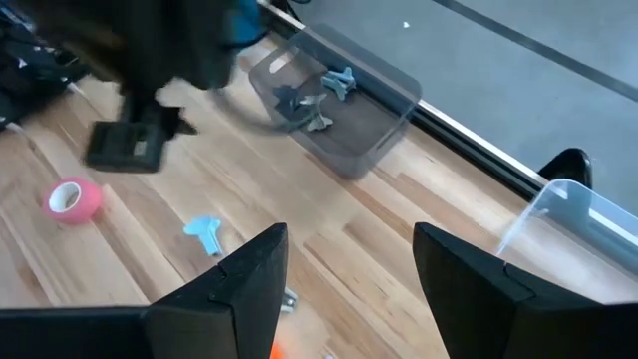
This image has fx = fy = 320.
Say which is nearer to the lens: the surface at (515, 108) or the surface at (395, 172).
surface at (395, 172)

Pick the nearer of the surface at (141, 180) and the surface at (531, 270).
surface at (531, 270)

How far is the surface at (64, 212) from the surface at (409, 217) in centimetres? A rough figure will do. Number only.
45

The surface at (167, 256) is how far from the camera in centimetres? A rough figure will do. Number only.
41

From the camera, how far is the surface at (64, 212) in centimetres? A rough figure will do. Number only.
42

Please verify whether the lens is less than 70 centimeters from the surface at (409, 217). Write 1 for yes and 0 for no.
1

